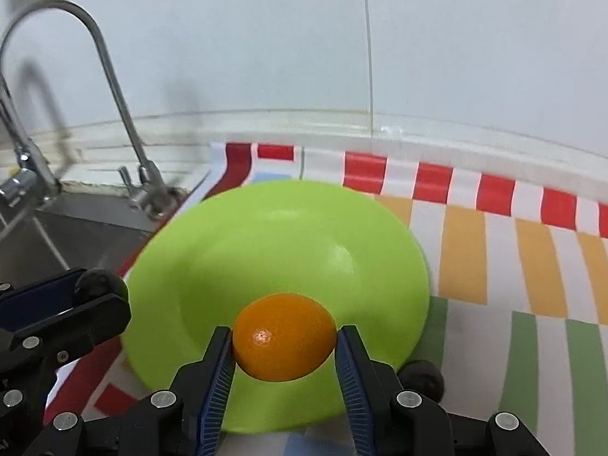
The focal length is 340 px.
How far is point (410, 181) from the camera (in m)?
0.306
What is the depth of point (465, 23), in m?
0.209
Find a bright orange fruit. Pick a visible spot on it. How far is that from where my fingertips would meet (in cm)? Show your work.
Where the fingertips would meet: pixel (288, 337), depth ≈ 12.9 cm
Bright orange fruit: pixel (284, 345), depth ≈ 10.8 cm
Forward = object depth - fingertip depth = 10.8 - 12.9 = -2.1 cm
Right of the fingertips ≈ -0.1 cm
Down from the fingertips ≈ -0.3 cm
Total distance = √(forward² + right² + down²) = √((-2.1)² + (-0.1)² + (-0.3)²) = 2.1 cm
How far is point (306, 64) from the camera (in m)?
0.292
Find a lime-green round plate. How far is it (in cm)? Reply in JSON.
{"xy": [280, 251], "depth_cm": 26.5}
